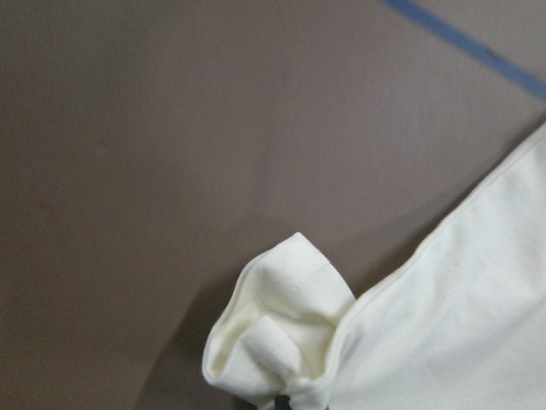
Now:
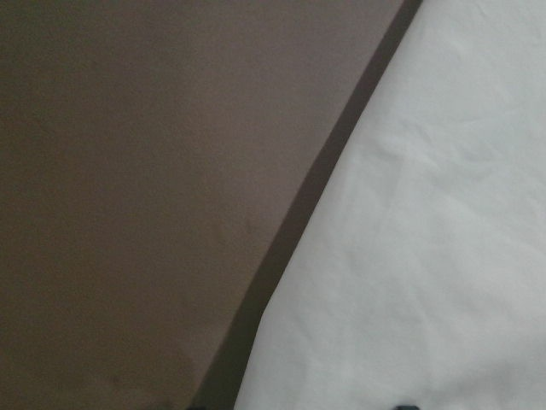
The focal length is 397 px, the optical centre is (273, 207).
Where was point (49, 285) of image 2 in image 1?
out of view
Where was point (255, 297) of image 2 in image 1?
out of view
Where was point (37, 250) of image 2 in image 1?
out of view
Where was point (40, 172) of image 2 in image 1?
out of view
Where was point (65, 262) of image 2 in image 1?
out of view
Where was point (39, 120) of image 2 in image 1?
out of view
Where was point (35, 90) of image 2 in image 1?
out of view
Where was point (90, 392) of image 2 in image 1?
out of view
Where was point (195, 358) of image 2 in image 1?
out of view
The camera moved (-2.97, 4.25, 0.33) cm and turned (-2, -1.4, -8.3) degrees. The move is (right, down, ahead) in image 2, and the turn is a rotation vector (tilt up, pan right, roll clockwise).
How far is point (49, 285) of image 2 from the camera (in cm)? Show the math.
Same point in image 1: out of view, so can't triangulate
Depth: about 14.7 cm
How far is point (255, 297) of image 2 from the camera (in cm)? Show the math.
Same point in image 1: out of view, so can't triangulate
Depth: about 16.0 cm
